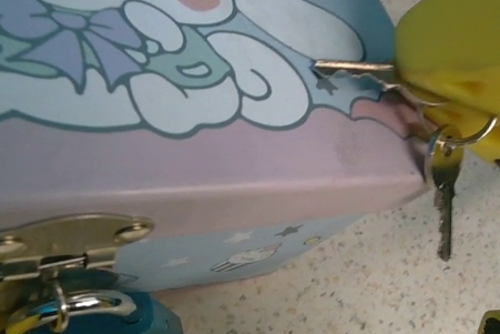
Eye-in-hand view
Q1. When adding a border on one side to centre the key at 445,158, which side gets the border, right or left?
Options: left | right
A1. right

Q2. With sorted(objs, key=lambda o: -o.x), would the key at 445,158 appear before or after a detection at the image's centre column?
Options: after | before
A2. before

